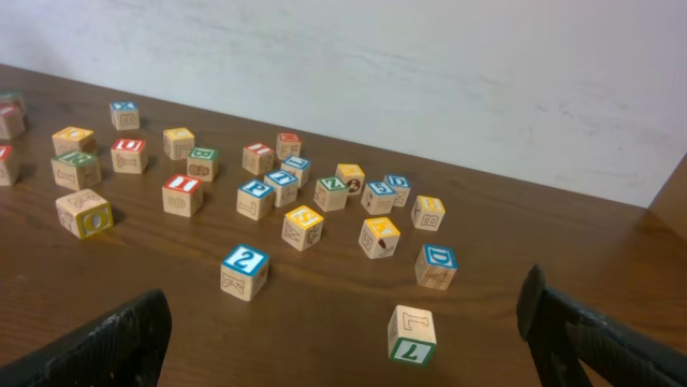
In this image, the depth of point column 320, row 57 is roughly 54.9 centimetres.
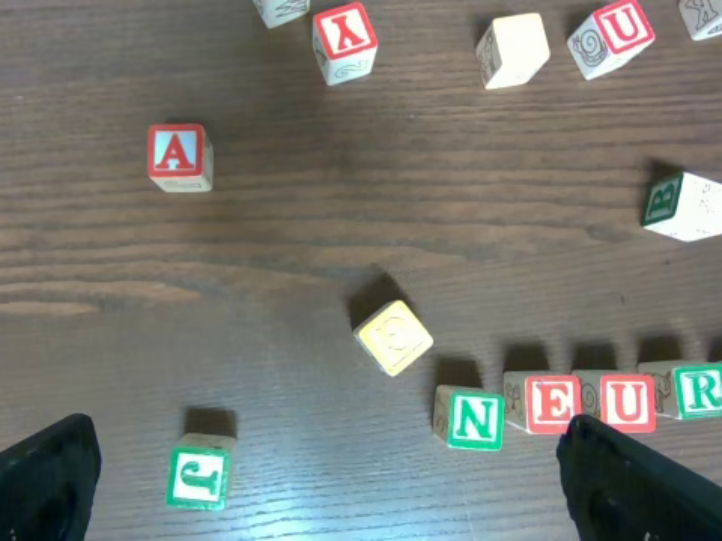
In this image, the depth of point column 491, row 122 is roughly 31.5 centimetres.
